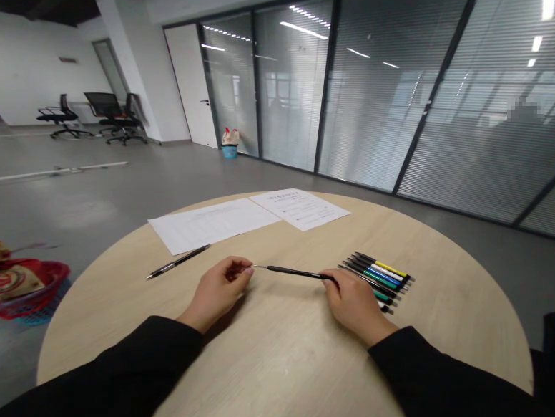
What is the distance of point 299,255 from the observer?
53.4 cm

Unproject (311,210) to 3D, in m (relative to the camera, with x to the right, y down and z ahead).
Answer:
(0.114, 0.006, 0.730)

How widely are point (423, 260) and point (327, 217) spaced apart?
296 millimetres

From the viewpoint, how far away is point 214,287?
0.361 meters

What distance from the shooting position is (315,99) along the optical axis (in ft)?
8.901

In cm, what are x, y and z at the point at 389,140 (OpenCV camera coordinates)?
(274.4, -220.7, 524.0)

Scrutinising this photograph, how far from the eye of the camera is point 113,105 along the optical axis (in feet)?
17.049

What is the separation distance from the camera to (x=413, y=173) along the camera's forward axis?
2698mm

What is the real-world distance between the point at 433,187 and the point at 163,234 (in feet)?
9.874

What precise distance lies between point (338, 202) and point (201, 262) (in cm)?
50.1

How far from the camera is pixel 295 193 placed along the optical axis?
0.888 m

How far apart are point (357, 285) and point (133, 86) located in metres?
5.642

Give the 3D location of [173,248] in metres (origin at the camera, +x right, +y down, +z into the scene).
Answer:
(-0.233, 0.122, 0.558)

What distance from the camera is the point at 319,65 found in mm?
2380

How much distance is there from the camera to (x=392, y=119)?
596.8 centimetres

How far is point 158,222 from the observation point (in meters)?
0.678
